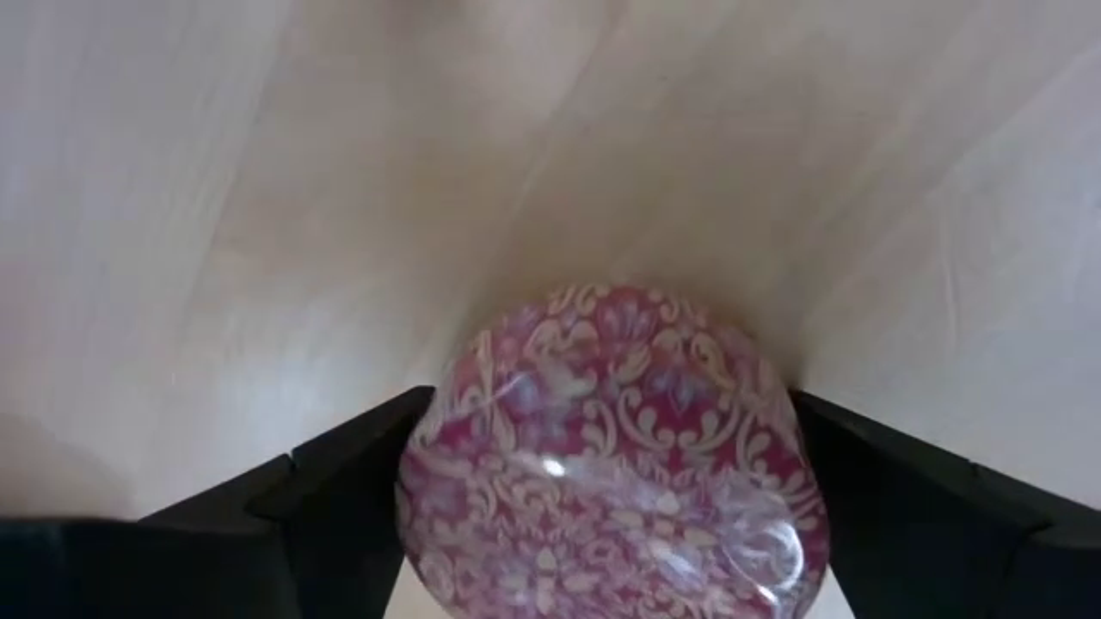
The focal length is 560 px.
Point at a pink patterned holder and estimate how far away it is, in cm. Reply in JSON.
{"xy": [609, 497], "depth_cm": 7.7}
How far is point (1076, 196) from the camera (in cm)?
8.1
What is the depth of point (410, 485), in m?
0.08
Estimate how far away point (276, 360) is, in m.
0.12
